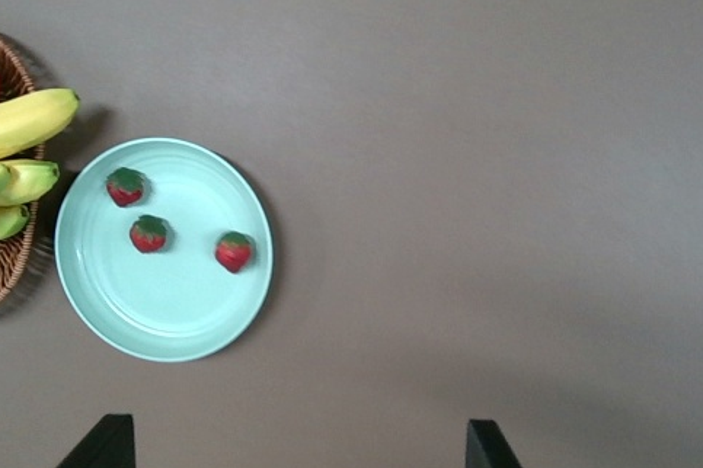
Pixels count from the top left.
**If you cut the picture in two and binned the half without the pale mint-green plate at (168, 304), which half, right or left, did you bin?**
Right.

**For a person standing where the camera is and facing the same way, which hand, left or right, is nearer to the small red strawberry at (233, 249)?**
Left.

